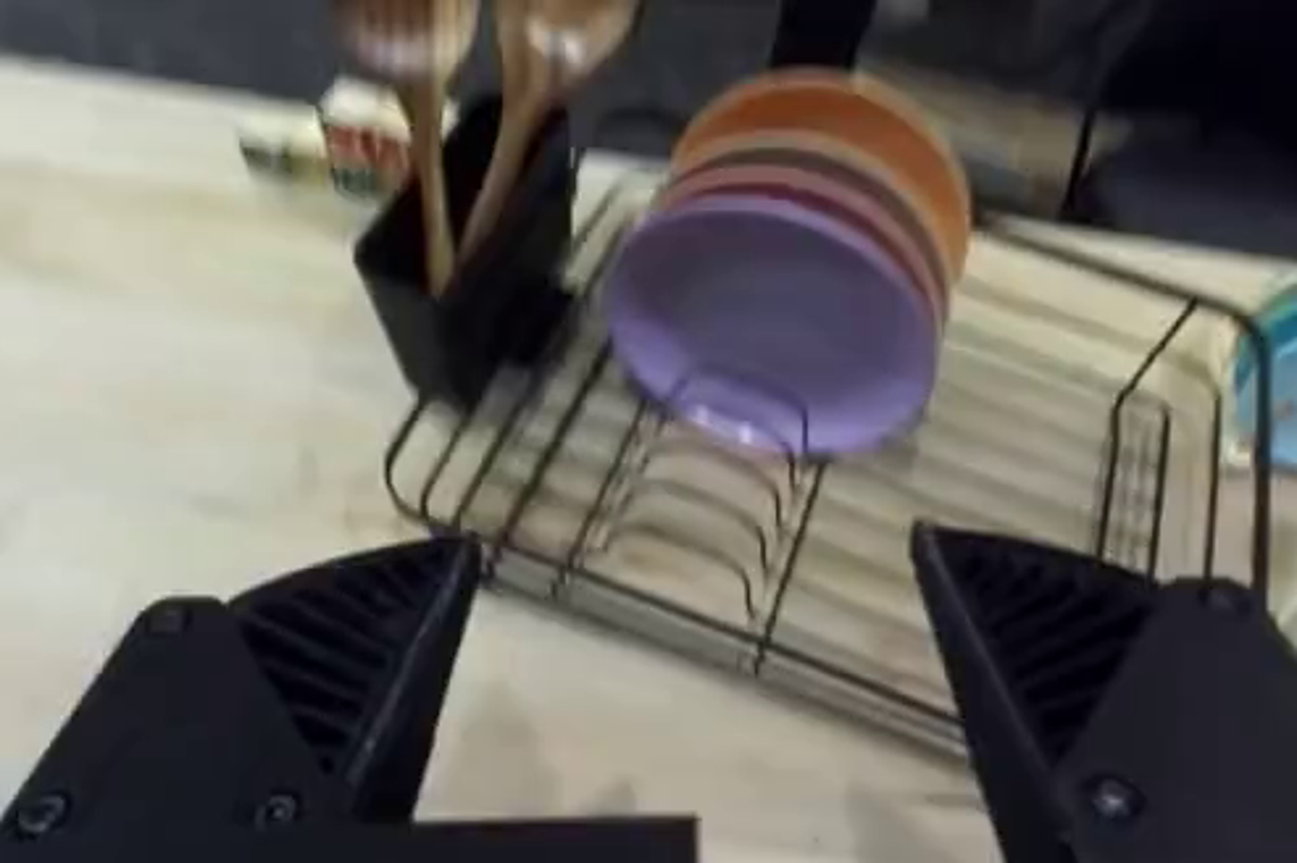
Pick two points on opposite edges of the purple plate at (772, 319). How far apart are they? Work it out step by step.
Real span ~ 17.3 cm
Edges: (617, 255), (926, 395)
Span in the image = sqrt((926 - 617)**2 + (395 - 255)**2) = 339 px
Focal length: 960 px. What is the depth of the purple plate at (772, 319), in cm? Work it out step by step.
Distance from the camera = focal length * real span / span in the image = 960 * 17.3 / 339 = 49.0 cm
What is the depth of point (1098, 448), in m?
0.616
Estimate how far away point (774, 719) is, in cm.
49.4
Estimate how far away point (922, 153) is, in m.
0.506
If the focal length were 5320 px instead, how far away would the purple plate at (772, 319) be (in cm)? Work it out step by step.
Distance from the camera = focal length * real span / span in the image = 5320 * 17.3 / 339 = 271.5 cm
